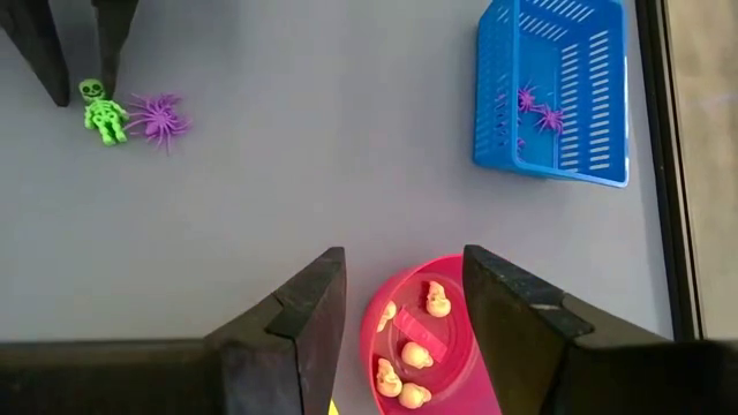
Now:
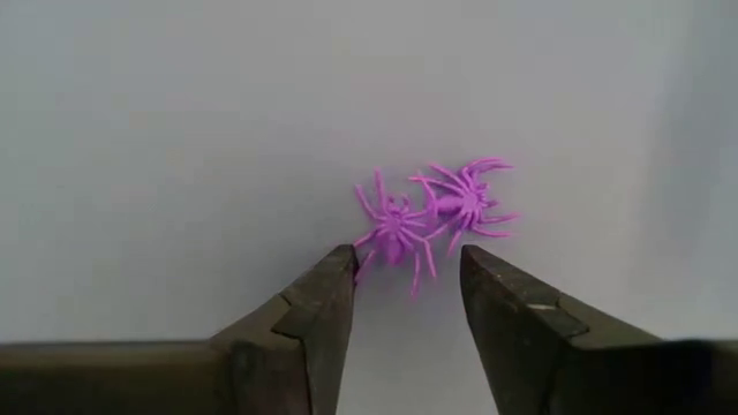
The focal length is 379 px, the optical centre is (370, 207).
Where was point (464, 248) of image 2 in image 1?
on the gripper
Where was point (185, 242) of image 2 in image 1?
[67, 151]
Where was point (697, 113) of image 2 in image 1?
[339, 83]
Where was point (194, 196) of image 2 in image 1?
[71, 128]
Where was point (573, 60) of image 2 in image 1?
[270, 60]
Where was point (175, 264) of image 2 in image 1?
[63, 161]
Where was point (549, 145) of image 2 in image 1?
[262, 99]
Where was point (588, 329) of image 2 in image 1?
on the gripper
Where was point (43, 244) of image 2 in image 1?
out of view
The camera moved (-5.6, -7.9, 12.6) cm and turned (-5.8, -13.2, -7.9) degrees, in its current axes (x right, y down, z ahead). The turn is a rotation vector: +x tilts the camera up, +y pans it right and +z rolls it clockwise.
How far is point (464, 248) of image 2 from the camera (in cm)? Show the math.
In image 1: it moves with the camera, so can't triangulate
Depth ≈ 10.6 cm
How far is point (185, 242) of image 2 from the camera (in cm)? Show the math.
In image 1: (67, 151)
Lens distortion: small
With the camera's turn undone = (67, 151) rotated by (5.8, 13.2, 7.9) degrees = (196, 90)
Disparity in y = 90 − 242 = -152 px
Pixels from centre = 90 − 207 = -117 px
Depth = (focal length × move down − pixels from centre × move ahead) ÷ disparity = (379 × (-7.9) − (-117) × 12.6) ÷ (-152) = (-2994.1 − (-1474.2)) ÷ (-152) = -1519.9 ÷ (-152) = 10.0 cm
